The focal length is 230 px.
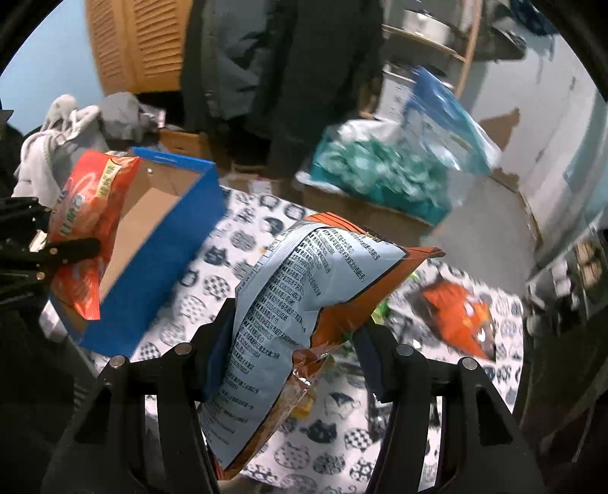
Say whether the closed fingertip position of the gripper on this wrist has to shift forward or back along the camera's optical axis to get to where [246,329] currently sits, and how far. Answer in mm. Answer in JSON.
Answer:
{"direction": "back", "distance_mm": 41}

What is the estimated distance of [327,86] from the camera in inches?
15.05

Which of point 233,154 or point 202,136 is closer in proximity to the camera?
point 202,136

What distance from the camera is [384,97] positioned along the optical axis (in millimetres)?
556

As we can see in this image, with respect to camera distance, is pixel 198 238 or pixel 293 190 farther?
pixel 293 190

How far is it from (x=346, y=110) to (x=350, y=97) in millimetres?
40

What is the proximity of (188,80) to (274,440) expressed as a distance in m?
0.85

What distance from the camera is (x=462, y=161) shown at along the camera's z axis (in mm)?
339

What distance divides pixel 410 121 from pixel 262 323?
0.51 meters

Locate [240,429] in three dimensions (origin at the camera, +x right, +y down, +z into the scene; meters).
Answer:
(-0.022, 0.077, 0.074)

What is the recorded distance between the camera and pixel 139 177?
40.2cm

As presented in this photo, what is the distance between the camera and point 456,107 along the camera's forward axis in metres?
0.27

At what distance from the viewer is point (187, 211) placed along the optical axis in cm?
29.5

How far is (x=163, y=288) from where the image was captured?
295 mm

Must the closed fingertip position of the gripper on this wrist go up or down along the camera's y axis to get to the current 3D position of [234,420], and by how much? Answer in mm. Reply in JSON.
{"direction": "down", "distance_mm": 35}

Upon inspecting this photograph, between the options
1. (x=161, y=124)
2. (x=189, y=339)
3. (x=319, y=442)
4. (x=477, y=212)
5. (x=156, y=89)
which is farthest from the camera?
(x=477, y=212)

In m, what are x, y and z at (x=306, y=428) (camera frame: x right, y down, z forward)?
(0.015, 0.230, 0.230)

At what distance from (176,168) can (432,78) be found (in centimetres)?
47.5

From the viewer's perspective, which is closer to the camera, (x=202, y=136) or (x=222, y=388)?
(x=222, y=388)

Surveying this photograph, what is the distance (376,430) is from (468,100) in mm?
1257

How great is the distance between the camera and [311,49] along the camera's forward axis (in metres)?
0.33

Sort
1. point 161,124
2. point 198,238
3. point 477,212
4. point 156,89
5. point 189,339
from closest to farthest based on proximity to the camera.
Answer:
point 189,339, point 198,238, point 156,89, point 161,124, point 477,212

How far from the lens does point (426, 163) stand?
0.40m

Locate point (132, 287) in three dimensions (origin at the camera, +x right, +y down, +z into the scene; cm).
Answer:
(-19.5, 4.9, 23.1)

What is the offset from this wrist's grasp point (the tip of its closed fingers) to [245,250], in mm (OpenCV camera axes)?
(-76, -29, 225)

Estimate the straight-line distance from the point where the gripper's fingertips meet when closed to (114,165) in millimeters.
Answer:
170

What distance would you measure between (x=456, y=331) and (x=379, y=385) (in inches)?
11.41
